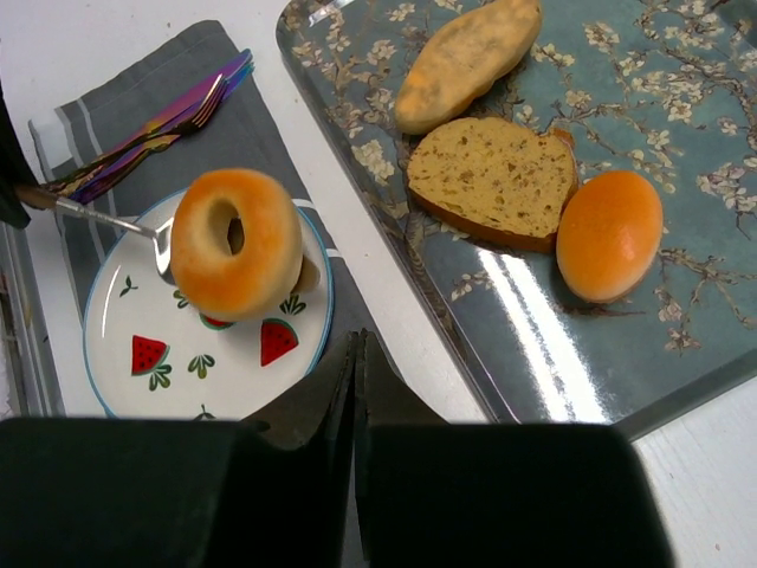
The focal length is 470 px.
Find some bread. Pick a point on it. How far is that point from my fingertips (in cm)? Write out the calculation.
Where the fingertips would meet: at (359, 342), depth ≈ 14.9 cm
Bread: at (498, 180), depth ≈ 31.5 cm
Forward = object depth − fingertip depth = 31.5 − 14.9 = 16.6 cm
Right of the fingertips ≈ 8.8 cm
Down from the fingertips ≈ -9.2 cm
Distance = √(forward² + right² + down²) = √(16.6² + 8.8² + (-9.2)²) = 20.9 cm
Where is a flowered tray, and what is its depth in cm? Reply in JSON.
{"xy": [651, 79], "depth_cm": 33.7}
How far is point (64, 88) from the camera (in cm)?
47.6
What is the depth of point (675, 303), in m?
0.292
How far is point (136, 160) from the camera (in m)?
0.421
